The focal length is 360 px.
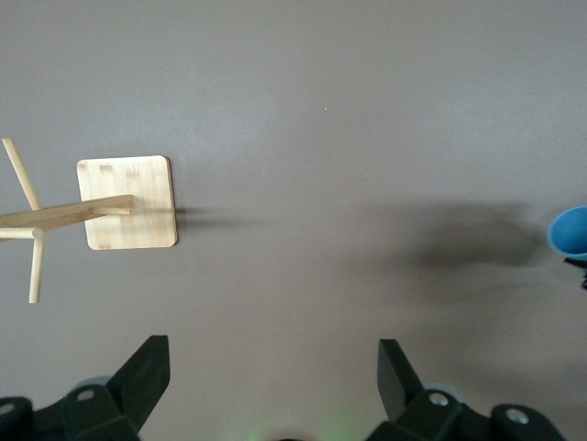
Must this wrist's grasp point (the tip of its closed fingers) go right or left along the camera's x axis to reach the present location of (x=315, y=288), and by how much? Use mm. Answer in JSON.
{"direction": "right", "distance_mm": 46}

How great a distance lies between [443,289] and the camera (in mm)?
638

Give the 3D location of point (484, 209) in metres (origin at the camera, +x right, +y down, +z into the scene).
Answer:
(0.327, -0.025, 0.614)

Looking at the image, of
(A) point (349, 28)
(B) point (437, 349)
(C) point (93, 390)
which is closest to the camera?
(C) point (93, 390)

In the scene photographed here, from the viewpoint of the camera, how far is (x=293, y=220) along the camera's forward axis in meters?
0.625

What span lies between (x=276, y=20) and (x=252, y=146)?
205 millimetres

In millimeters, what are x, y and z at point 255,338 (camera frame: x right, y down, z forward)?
(-76, 213, 663)

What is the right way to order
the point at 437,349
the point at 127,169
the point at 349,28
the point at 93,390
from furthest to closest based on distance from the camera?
the point at 437,349, the point at 127,169, the point at 349,28, the point at 93,390

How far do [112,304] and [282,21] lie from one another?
583mm

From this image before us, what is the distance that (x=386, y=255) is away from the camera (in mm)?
631

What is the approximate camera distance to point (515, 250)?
624mm

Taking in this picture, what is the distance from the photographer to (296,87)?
58.9 centimetres

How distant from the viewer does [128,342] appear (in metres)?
0.671

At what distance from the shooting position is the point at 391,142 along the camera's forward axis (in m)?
0.600

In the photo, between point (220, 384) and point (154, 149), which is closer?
point (154, 149)

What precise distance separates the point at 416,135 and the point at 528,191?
0.717ft

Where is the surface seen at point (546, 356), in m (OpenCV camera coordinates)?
(0.464, 0.244, 0.654)

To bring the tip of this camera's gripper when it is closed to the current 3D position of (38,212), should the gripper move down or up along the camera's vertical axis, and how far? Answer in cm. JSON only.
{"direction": "up", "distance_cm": 7.6}

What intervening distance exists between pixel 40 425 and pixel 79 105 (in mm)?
641

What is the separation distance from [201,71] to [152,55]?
0.085 m

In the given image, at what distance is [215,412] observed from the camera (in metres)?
0.690

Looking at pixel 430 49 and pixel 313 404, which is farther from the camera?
pixel 313 404

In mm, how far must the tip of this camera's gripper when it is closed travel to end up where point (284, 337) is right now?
519

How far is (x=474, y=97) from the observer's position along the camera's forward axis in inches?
23.03

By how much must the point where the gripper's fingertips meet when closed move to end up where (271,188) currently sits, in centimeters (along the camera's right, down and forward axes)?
(-3.4, -12.4, 45.3)

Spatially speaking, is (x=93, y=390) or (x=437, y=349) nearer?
(x=93, y=390)

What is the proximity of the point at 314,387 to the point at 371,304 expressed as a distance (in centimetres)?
19.6
